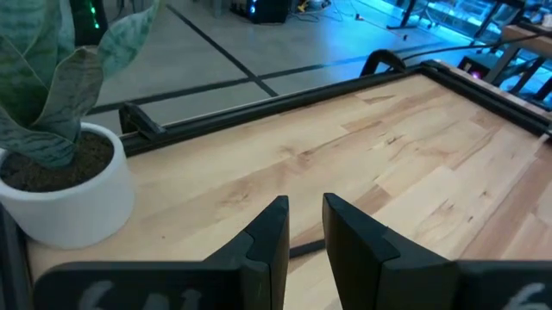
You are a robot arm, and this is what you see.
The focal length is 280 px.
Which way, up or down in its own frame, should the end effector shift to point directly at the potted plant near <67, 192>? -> Down.
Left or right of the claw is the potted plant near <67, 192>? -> Left.
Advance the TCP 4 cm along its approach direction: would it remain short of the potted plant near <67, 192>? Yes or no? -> Yes.
